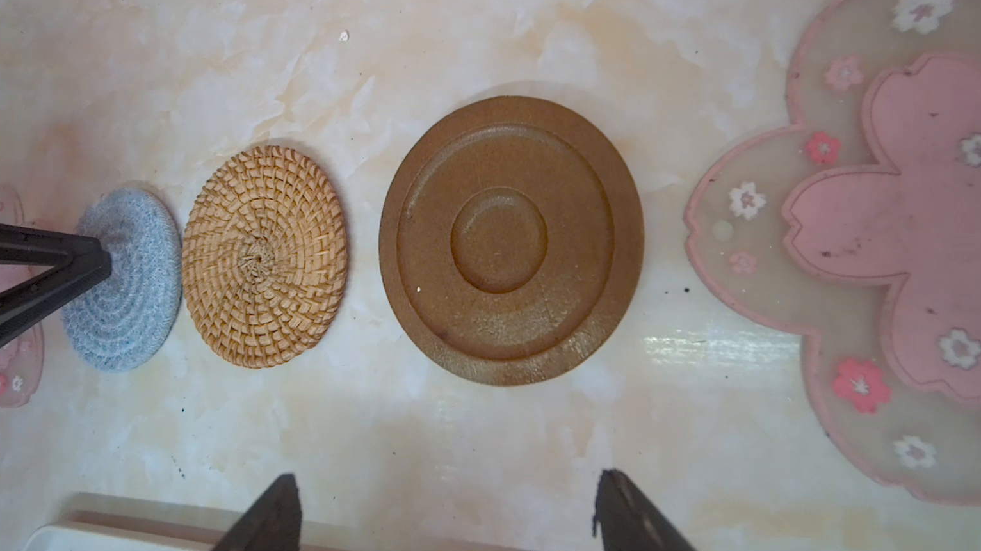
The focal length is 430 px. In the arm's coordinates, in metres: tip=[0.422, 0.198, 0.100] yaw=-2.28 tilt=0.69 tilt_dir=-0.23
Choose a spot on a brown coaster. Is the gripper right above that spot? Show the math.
Brown coaster: at (512, 211)
Going straight down, the gripper lands at: (519, 422)
Gap right in the picture ≈ 0.001 m
Gap up in the picture ≈ 0.079 m
Picture right, in the arm's axes = (cos(yaw), sin(yaw)) = (cos(-2.28), sin(-2.28)) = (-0.651, -0.759)
Picture up, in the arm's axes = (-sin(yaw), cos(yaw)) = (0.759, -0.651)
Move = gap right × picture right + gap up × picture up = 0.001 × (-0.651, -0.759) + 0.079 × (0.759, -0.651) = (0.059, -0.052) m
Goal = tip + move = (0.422, 0.198) + (0.059, -0.052) = (0.481, 0.146) m
Length of the move = √(0.059² + (-0.052)²) = 0.079 m
Lined up (within 0.02 m)? 0.079 ≥ 0.02, so no
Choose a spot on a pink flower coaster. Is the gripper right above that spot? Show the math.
Pink flower coaster: at (883, 208)
Going straight down, the gripper lands at: (519, 422)
Gap right in the picture ≈ 0.120 m
Gap up in the picture ≈ 0.072 m
Picture right, in the arm's axes = (cos(yaw), sin(yaw)) = (cos(-2.28), sin(-2.28)) = (-0.651, -0.759)
Picture up, in the arm's axes = (-sin(yaw), cos(yaw)) = (0.759, -0.651)
Move = gap right × picture right + gap up × picture up = 0.120 × (-0.651, -0.759) + 0.072 × (0.759, -0.651) = (-0.023, -0.138) m
Goal = tip + move = (0.422, 0.198) + (-0.023, -0.138) = (0.399, 0.060) m
Length of the move = √((-0.023)² + (-0.138)²) = 0.140 m
Lined up (within 0.02 m)? 0.140 ≥ 0.02, so no
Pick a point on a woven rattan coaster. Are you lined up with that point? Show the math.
Woven rattan coaster: at (264, 248)
Going straight down, the gripper lands at: (519, 422)
Gap right in the picture ≈ -0.129 m
Gap up in the picture ≈ 0.072 m
Picture right, in the arm's axes = (cos(yaw), sin(yaw)) = (cos(-2.28), sin(-2.28)) = (-0.651, -0.759)
Picture up, in the arm's axes = (-sin(yaw), cos(yaw)) = (0.759, -0.651)
Move = gap right × picture right + gap up × picture up = -0.129 × (-0.651, -0.759) + 0.072 × (0.759, -0.651) = (0.139, 0.051) m
Goal = tip + move = (0.422, 0.198) + (0.139, 0.051) = (0.561, 0.249) m
Length of the move = √(0.139² + 0.051²) = 0.148 m
Lined up (within 0.02 m)? 0.148 ≥ 0.02, so no
